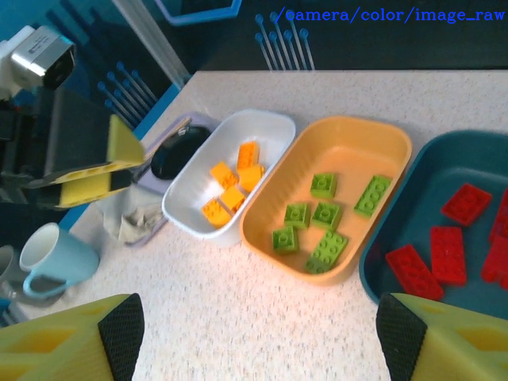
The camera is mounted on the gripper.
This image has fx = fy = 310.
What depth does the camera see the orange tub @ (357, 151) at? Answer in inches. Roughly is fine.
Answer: 19 inches
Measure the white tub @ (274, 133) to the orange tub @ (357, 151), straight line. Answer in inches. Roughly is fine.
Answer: 6 inches
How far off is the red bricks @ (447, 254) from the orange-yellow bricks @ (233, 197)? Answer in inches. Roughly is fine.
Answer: 12 inches
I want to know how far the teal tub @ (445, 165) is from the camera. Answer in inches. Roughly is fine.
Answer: 16 inches
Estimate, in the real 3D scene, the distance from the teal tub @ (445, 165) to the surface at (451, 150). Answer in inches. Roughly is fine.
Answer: 1 inch
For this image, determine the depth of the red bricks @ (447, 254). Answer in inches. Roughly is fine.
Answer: 14 inches
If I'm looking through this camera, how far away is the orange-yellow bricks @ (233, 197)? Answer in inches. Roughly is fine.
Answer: 20 inches
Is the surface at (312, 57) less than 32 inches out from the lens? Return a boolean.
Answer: True
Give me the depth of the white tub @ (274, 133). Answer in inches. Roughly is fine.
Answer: 22 inches
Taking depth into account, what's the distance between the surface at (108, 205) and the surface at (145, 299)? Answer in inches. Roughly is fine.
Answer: 8 inches
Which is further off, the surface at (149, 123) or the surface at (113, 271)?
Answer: The surface at (149, 123)
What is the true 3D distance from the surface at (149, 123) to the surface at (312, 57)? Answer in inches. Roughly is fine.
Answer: 18 inches
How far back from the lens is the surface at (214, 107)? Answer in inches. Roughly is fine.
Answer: 29 inches
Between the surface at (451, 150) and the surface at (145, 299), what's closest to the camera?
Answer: The surface at (451, 150)
